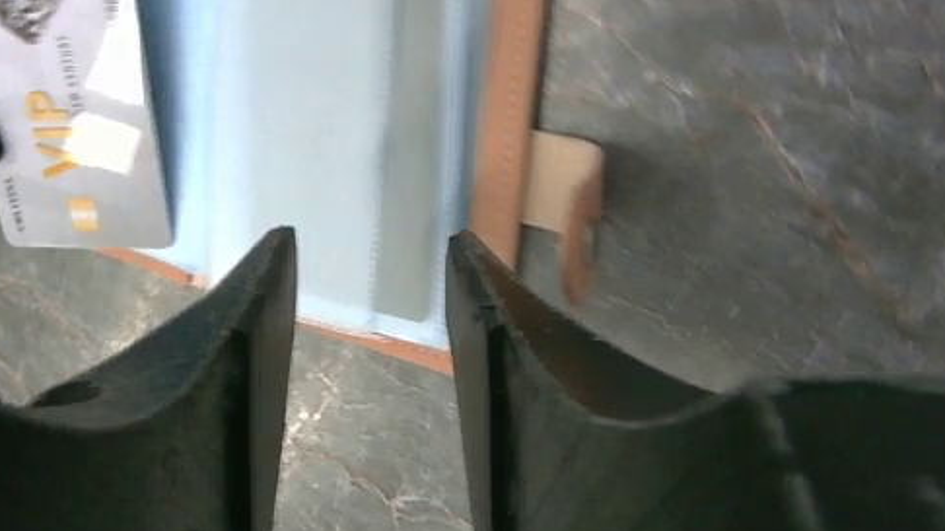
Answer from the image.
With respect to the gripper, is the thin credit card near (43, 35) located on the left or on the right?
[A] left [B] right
A
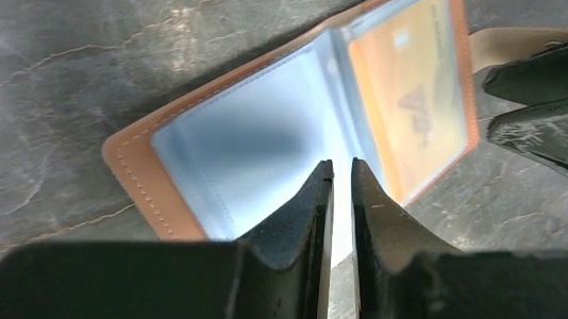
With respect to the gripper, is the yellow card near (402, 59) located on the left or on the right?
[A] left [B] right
B
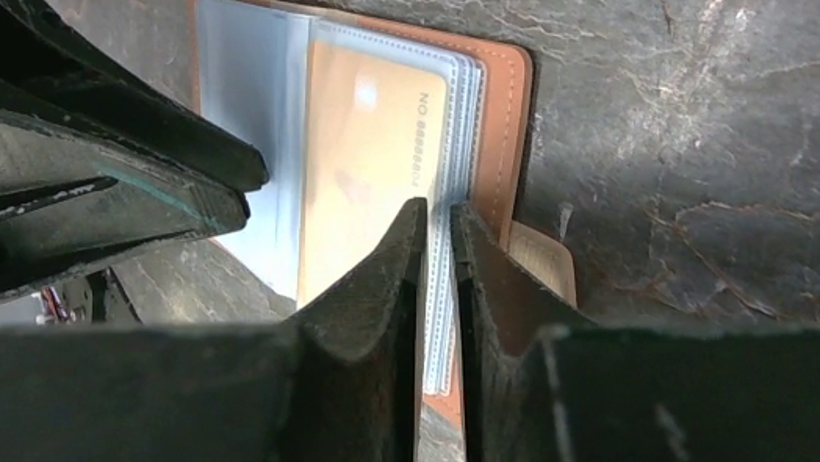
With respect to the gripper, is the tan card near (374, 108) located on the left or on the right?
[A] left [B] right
A
